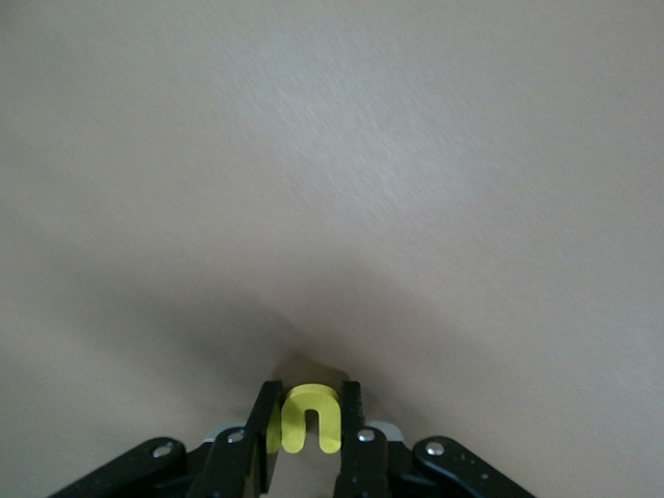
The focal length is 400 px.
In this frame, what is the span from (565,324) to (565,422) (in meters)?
0.04

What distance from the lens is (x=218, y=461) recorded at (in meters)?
0.10

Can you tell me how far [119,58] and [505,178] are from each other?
0.505 feet

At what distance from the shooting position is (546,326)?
0.16 meters

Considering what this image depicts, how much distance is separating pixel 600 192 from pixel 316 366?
5.14 inches

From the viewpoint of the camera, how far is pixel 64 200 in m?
0.15

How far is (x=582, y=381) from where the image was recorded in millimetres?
161

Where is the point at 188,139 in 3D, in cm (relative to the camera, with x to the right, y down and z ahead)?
(-5.6, -4.4, 15.3)

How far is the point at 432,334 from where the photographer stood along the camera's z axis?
0.523 feet

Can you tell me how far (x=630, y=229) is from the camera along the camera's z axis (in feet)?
0.51

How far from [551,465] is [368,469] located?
111 mm

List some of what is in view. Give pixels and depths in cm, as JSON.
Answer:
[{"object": "yellow arch", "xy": [310, 399], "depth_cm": 14.4}]

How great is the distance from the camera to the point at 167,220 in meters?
0.15

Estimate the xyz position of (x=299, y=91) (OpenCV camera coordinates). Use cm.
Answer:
(-1.4, -6.1, 15.2)

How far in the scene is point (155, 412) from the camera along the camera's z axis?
0.16 metres
